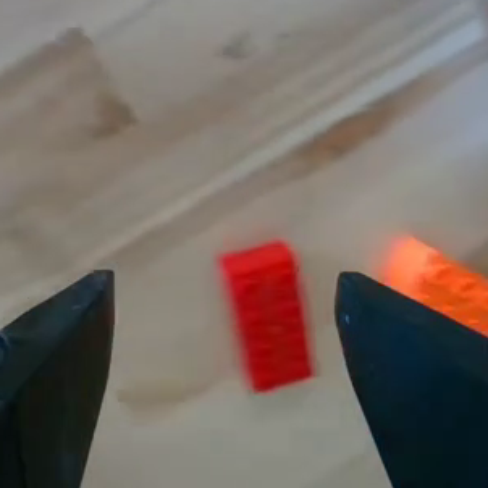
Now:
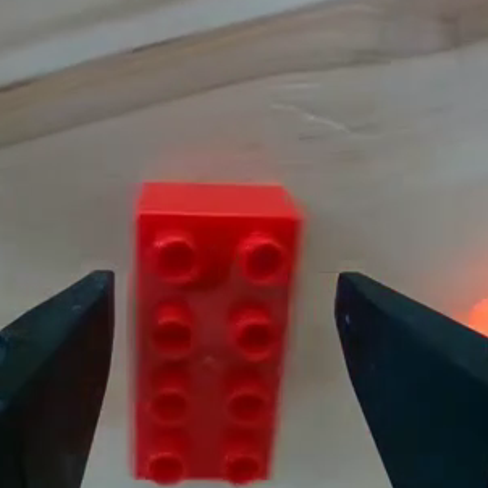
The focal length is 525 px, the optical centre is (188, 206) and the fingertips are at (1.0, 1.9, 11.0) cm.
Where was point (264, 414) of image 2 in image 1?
[307, 347]
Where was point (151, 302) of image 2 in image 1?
[243, 312]
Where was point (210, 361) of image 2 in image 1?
[278, 330]
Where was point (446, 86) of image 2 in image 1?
[342, 173]
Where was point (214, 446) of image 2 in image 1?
[288, 366]
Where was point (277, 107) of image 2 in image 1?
[270, 205]
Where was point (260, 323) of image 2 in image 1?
[294, 308]
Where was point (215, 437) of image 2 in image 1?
[287, 362]
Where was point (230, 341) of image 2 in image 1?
[284, 319]
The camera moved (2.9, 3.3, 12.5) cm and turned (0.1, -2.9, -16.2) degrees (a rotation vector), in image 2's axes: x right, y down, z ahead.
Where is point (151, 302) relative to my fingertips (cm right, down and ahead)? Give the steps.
Same point in image 1: (243, 312)
Lens distortion: small
With the camera's turn undone = (243, 312) rotated by (-0.1, 2.9, 16.2) degrees = (238, 328)
Parallax in x = 238 - 151 = 87 px
Pixels from centre = 238 - 188 = 50 px
Depth = (focal length * move right - pixels from centre * move ahead) / parallax = (525 * 2.9 - 50 * 12.5) / 87 = (1522.5 - 625) / 87 = 897.5 / 87 = 10.3 cm
Right of the camera = (x - centre x) * depth / focal length = (151 - 188) * 10.3 / 525 = -0.7 cm
Down from the camera = (y - centre y) * depth / focal length = (302 - 206) * 10.3 / 525 = 1.9 cm
Offset = (right, down, depth) - fingertips = (-0.7, 1.9, 10.3) - (1.0, 1.9, 11.0) = (-1.7, 0.0, -0.7) cm
Between the fingers? yes
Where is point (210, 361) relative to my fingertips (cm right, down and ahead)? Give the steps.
Same point in image 1: (278, 330)
Lens distortion: small
With the camera's turn undone = (278, 330) rotated by (-0.1, 2.9, 16.2) degrees = (266, 356)
Parallax in x = 266 - 210 = 56 px
Pixels from centre = 266 - 188 = 78 px
Depth = (focal length * move right - pixels from centre * move ahead) / parallax = (525 * 2.9 - 78 * 12.5) / 56 = (1522.5 - 975) / 56 = 547.5 / 56 = 9.8 cm
Right of the camera = (x - centre x) * depth / focal length = (210 - 188) * 9.8 / 525 = 0.4 cm
Down from the camera = (y - centre y) * depth / focal length = (361 - 206) * 9.8 / 525 = 2.9 cm
Offset = (right, down, depth) - fingertips = (0.4, 2.9, 9.8) - (1.0, 1.9, 11.0) = (-0.6, 1.0, -1.2) cm
Between the fingers? yes
